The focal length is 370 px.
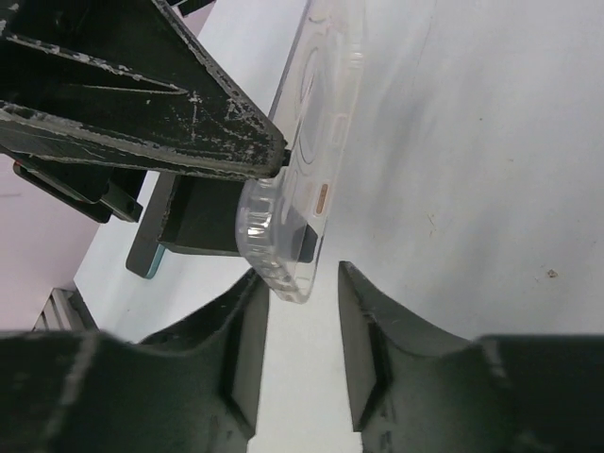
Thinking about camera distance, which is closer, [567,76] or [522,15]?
[567,76]

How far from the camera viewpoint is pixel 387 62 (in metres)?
0.298

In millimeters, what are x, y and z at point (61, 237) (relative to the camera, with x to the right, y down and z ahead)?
(-392, 14, 586)

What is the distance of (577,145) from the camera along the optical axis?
0.188 metres

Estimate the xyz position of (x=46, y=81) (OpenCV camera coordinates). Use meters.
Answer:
(-0.075, -0.043, 0.106)

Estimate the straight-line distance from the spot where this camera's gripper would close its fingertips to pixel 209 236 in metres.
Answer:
0.054

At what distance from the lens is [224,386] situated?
0.071 metres

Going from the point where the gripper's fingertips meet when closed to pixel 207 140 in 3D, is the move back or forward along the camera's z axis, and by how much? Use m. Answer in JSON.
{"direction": "back", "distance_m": 0.051}

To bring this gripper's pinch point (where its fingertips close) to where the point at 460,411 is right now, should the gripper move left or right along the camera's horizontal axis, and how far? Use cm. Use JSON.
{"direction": "right", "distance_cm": 1.9}

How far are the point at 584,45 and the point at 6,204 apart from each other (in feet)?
2.221

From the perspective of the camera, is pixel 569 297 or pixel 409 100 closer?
pixel 569 297

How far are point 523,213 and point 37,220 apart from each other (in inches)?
25.21

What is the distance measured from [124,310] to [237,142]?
1.335 feet

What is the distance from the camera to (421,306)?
8.26 inches

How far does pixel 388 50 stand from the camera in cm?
30.2

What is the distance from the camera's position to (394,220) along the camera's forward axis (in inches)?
9.51

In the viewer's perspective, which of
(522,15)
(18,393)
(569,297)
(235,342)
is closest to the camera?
(18,393)

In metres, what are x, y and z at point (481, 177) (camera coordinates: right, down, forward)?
(0.102, -0.030, 0.214)

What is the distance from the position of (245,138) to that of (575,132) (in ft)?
0.602

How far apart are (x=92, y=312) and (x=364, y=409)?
50.5 centimetres

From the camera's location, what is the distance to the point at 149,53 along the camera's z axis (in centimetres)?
11.0

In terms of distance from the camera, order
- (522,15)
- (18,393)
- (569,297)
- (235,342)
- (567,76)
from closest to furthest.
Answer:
(18,393) → (235,342) → (569,297) → (567,76) → (522,15)

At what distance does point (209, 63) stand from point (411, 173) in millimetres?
171

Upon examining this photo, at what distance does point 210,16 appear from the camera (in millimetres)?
599

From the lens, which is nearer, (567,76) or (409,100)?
(567,76)

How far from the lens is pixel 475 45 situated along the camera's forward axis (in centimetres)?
24.9

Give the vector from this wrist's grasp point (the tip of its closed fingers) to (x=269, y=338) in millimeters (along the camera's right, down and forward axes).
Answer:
(-26, 64, 125)
